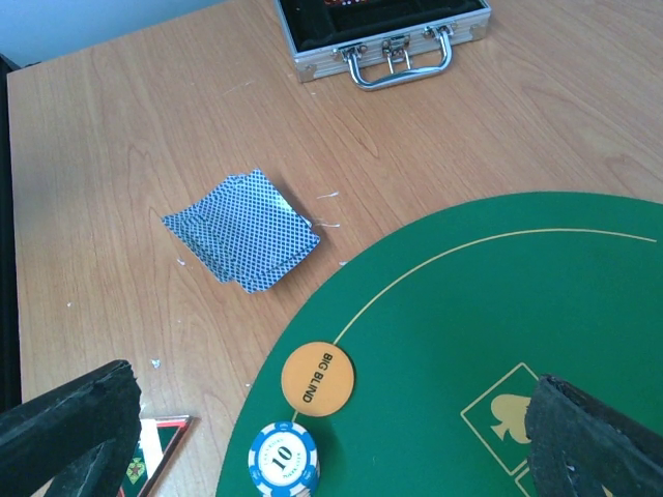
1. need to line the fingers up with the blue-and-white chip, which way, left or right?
left
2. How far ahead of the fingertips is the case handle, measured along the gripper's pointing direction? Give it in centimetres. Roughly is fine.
37
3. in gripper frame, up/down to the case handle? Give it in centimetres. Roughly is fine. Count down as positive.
-6
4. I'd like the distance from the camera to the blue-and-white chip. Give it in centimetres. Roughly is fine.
23
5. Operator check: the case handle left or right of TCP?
right
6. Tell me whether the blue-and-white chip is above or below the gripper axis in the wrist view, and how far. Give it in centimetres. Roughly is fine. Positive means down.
+14
